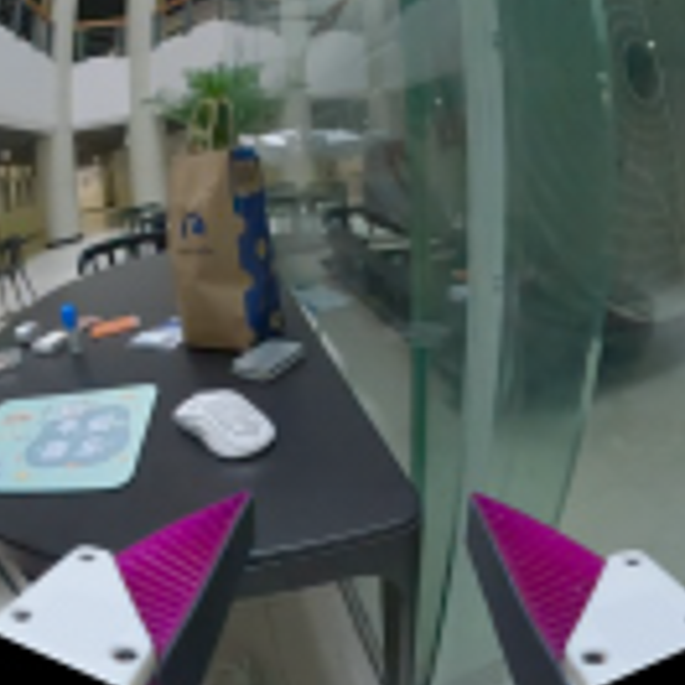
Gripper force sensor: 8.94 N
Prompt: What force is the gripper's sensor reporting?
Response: The gripper's force sensor is reporting 8.94 N.

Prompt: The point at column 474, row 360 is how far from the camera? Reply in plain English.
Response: It's 0.293 metres away.

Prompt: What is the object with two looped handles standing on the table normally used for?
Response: It is normally used for carrying shopping or other items.

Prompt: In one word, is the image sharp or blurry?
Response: Blurry

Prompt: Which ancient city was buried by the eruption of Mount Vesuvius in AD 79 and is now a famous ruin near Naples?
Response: Pompeii

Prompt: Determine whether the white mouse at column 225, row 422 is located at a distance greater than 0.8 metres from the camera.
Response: no

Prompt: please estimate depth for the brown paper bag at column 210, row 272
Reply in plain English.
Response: Depth: 0.620 metres.

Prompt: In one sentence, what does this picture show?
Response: A gripper with magenta pads faces a dark table holding a paper bag, a white mouse, a pale mat and other small items, beside a glass wall in a large indoor space.

